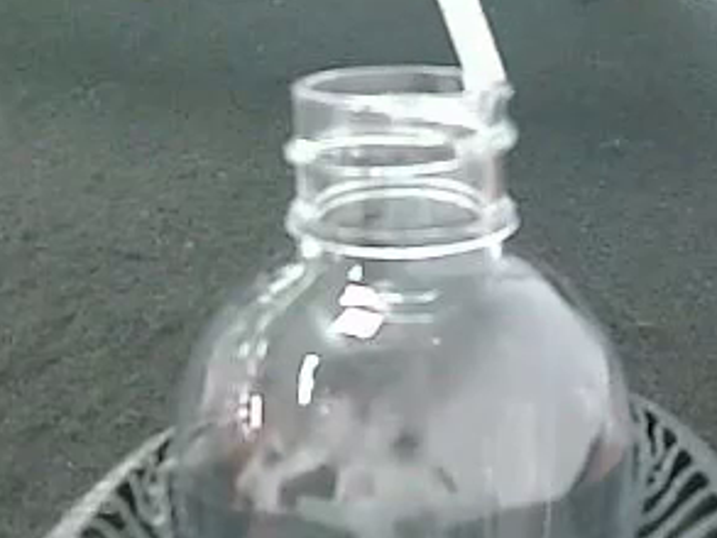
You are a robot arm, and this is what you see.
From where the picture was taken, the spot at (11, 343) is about 32.7 cm away.
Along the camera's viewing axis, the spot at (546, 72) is 39.9 cm out.
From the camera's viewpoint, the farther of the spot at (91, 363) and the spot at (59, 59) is the spot at (59, 59).
